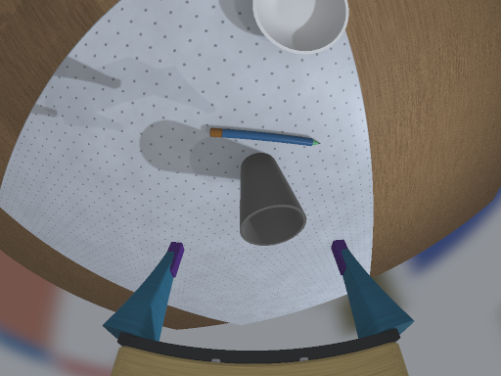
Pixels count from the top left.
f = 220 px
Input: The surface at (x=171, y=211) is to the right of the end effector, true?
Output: No
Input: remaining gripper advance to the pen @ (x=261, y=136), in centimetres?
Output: 13.2
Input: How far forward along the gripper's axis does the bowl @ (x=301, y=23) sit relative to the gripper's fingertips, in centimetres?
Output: 11.3
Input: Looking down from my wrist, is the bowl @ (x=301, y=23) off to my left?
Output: No
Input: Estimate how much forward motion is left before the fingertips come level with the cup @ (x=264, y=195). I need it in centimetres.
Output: 6.9
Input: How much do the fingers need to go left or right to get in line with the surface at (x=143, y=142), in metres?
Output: left: 0.131
